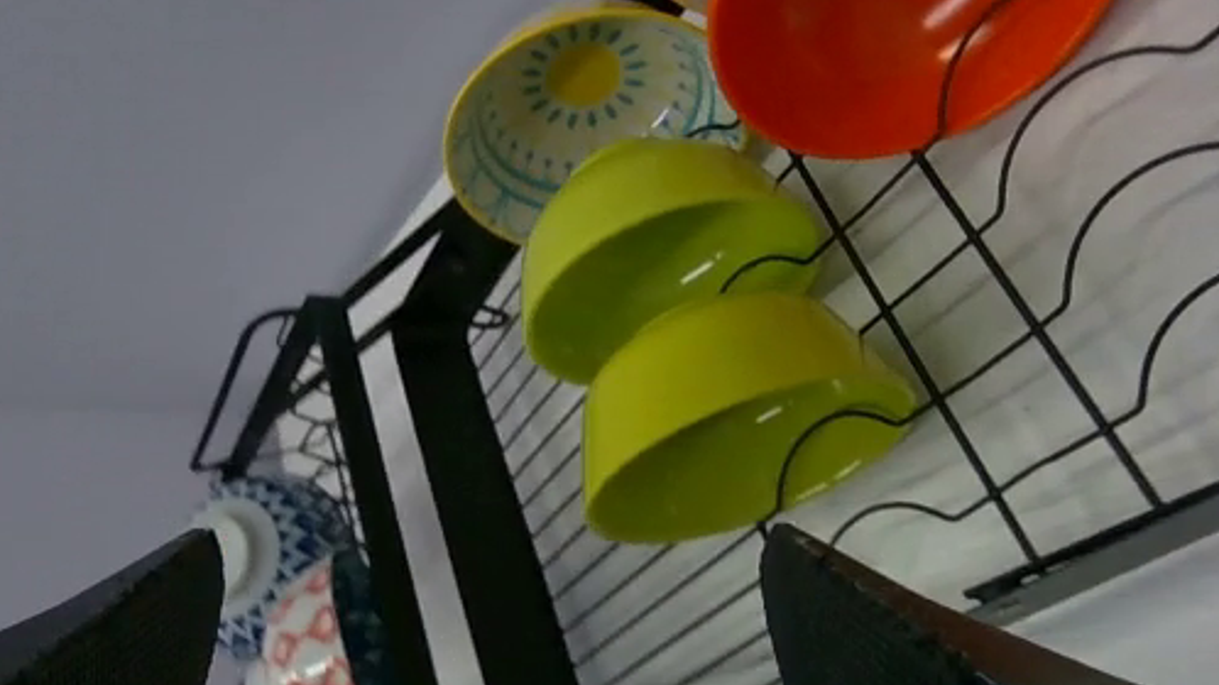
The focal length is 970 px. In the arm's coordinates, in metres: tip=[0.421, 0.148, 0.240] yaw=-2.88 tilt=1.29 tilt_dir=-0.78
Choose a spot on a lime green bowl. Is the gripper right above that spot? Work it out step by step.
Lime green bowl: at (669, 478)
Going straight down, the gripper lands at: (1091, 525)
Error right in the picture ≈ -0.134 m
Error up in the picture ≈ 0.016 m
Picture right, in the arm's axes = (cos(yaw), sin(yaw)) = (cos(-2.88), sin(-2.88)) = (-0.966, -0.259)
Picture up, in the arm's axes = (-sin(yaw), cos(yaw)) = (0.259, -0.966)
Move = error right × picture right + error up × picture up = -0.134 × (-0.966, -0.259) + 0.016 × (0.259, -0.966) = (0.134, 0.019) m
New position = tip + move = (0.421, 0.148) + (0.134, 0.019) = (0.555, 0.167) m
Distance to move = √(0.134² + 0.019²) = 0.135 m
Lined up (within 0.02 m)? 0.135 ≥ 0.02, so no
